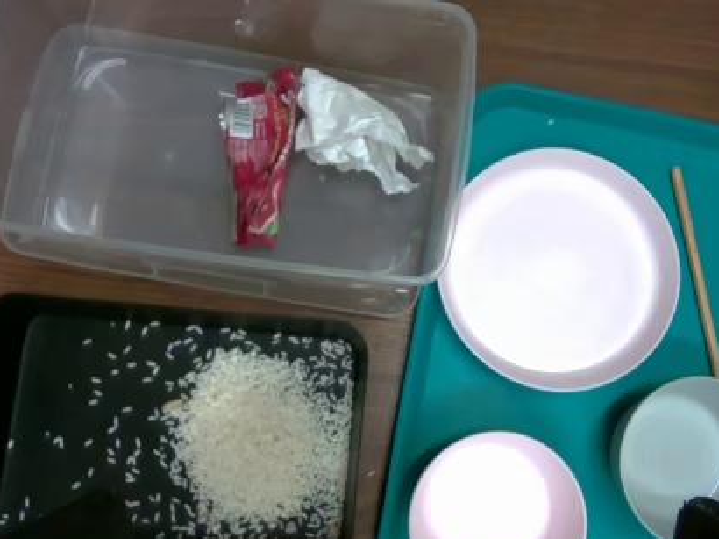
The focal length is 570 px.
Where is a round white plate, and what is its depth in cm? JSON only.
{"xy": [562, 278], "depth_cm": 44.8}
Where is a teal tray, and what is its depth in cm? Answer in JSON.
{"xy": [460, 401], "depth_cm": 43.7}
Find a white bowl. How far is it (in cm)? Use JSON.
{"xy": [697, 446], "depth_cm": 43.7}
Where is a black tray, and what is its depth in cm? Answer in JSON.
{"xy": [23, 401], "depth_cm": 42.0}
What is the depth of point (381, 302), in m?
0.43
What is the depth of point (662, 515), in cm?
42.7
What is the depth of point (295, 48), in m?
0.43
